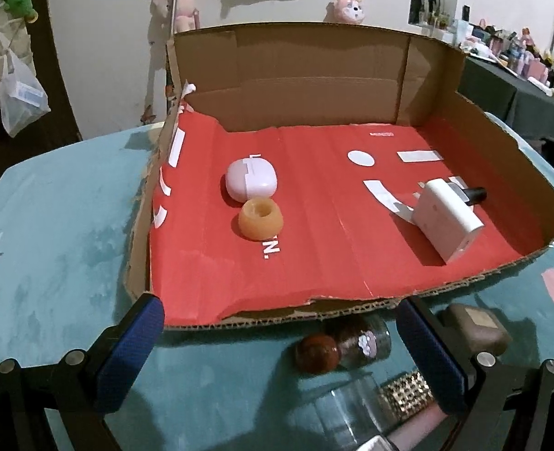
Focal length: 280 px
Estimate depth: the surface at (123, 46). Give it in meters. The surface at (123, 46) sits about 0.969 m away.
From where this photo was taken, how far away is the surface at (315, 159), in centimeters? Maybe 30.2 cm.
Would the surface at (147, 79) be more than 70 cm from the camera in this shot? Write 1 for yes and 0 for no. 1
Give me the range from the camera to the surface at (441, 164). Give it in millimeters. I'd estimate 309 mm.
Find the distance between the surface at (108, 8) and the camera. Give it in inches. Depth: 31.9 in.
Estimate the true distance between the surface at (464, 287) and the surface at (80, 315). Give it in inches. Roughly 12.2 in in a straight line.
